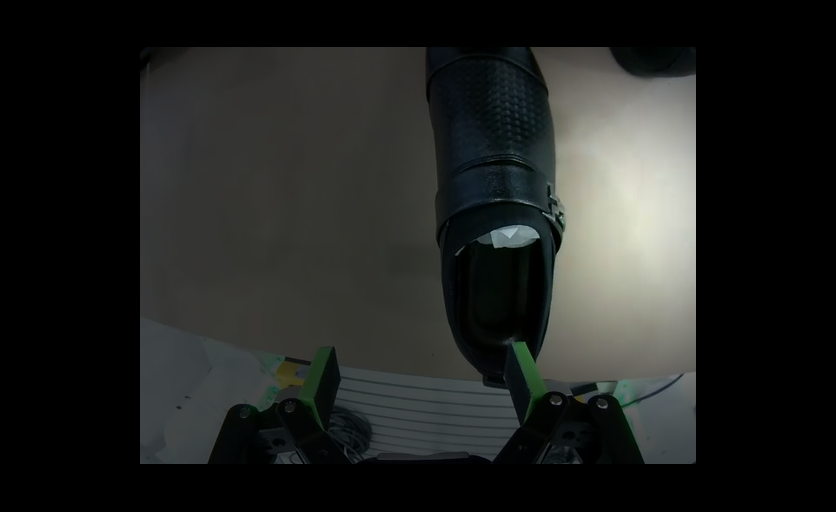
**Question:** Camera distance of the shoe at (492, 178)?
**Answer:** Approx. 15.3 centimeters.

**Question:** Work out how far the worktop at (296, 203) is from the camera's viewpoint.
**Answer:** Approx. 27.2 centimeters.

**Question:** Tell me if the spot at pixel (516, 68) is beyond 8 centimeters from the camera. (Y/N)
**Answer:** Y.

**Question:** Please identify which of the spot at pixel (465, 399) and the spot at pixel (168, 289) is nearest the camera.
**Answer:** The spot at pixel (168, 289).

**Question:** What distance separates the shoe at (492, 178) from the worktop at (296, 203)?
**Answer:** Approx. 19.0 centimeters.

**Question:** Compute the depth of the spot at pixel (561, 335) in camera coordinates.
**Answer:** Approx. 27.4 centimeters.

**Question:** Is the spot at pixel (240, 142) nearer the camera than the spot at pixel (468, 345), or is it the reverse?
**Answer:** The spot at pixel (468, 345).

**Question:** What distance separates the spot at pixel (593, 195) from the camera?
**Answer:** Approx. 22.3 centimeters.

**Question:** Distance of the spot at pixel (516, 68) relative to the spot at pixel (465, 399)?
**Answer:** Approx. 49.1 centimeters.

